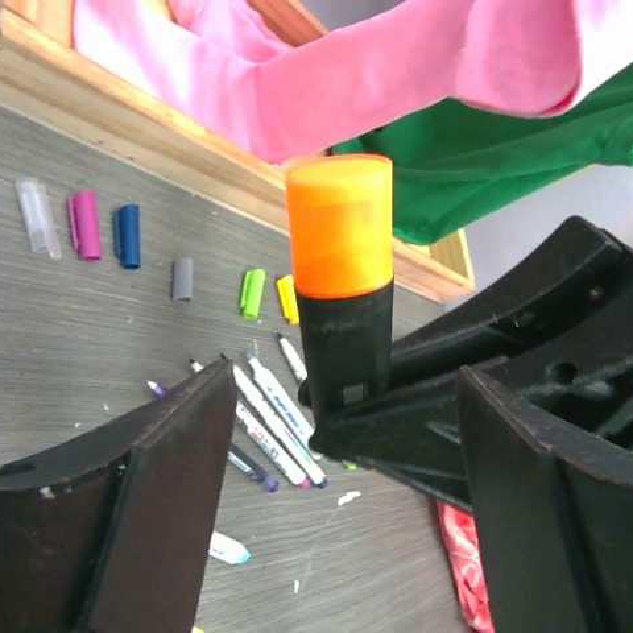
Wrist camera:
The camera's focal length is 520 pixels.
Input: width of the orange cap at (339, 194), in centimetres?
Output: about 2.6 centimetres
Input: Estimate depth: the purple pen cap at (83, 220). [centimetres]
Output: about 29.7 centimetres
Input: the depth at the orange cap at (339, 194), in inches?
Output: about 4.7 inches
